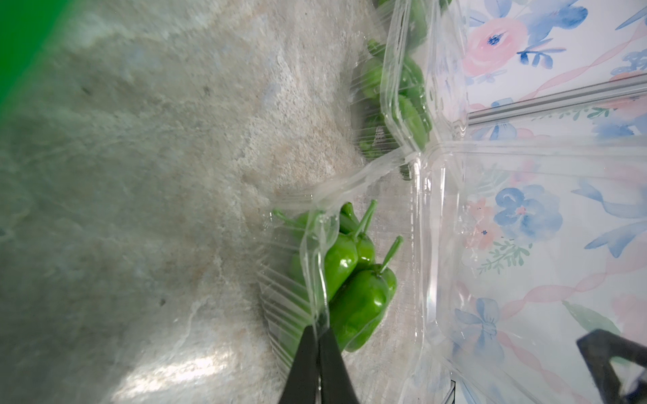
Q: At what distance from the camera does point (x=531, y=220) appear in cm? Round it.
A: 59
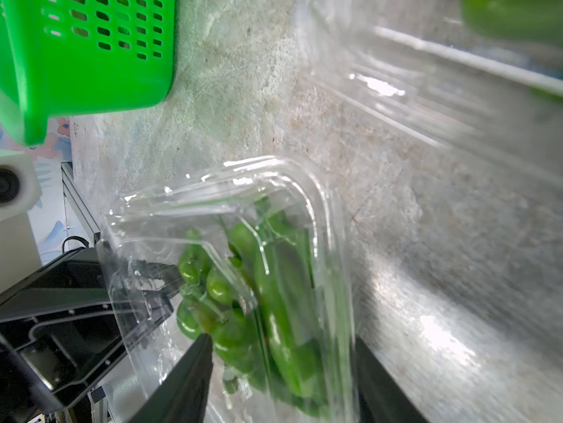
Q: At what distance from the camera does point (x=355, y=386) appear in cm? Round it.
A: 8
